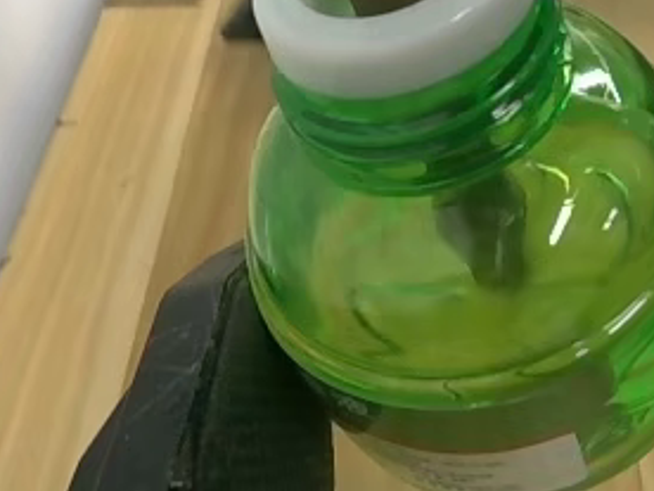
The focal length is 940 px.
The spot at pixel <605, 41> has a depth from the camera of 8.2 cm.
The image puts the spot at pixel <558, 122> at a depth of 7.3 cm.
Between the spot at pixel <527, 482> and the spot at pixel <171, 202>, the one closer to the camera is the spot at pixel <527, 482>.
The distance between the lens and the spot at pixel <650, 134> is 7.7 cm.
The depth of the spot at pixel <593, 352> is 7.6 cm.
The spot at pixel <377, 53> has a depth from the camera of 6.5 cm.
